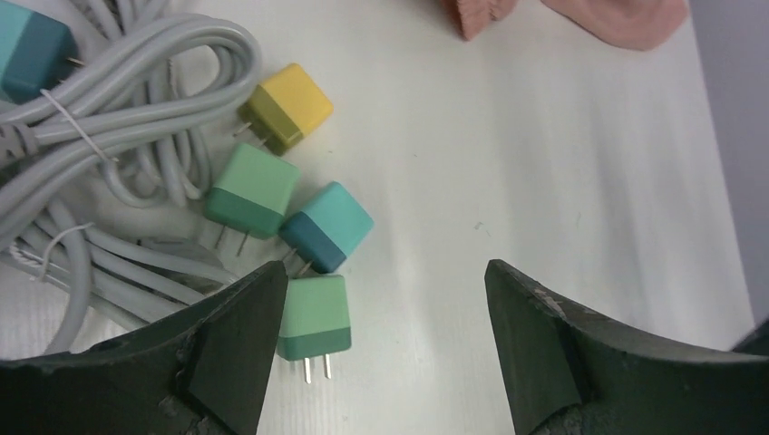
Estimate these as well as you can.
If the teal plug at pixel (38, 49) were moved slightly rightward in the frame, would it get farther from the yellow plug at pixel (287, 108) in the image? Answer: no
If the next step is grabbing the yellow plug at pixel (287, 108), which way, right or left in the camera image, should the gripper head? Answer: left
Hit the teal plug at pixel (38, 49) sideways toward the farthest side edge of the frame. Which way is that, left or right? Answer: right
